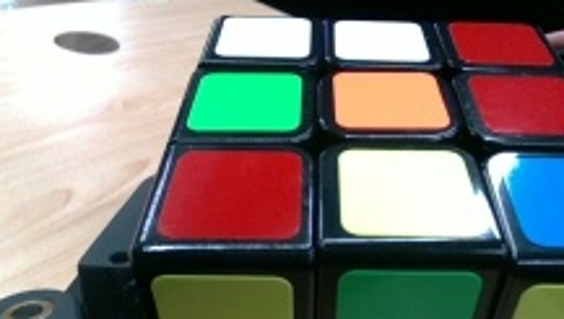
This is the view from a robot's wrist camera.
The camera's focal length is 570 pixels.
the cube near (404, 263) distance to camera: 6 cm
est. distance the spot at (16, 263) to the cube near (404, 263): 22 cm
the spot at (16, 263) observed depth: 24 cm
depth at the spot at (375, 110): 8 cm
closest to lens, the spot at (448, 200) or the spot at (398, 66): the spot at (448, 200)
